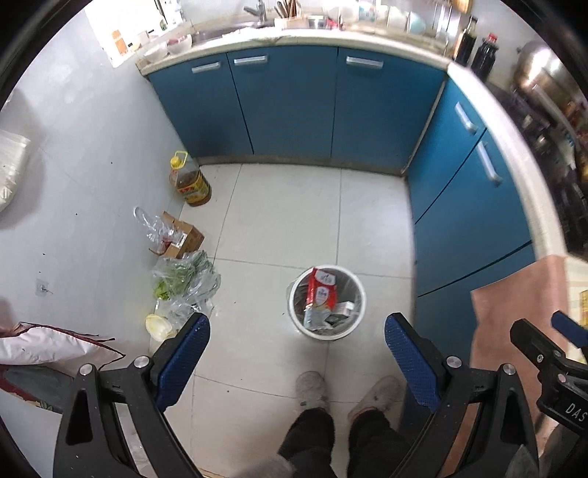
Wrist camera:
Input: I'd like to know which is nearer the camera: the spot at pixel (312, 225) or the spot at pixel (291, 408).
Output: spot at pixel (291, 408)
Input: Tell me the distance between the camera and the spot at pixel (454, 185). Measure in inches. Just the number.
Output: 22.8
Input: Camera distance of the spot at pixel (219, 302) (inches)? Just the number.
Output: 38.4
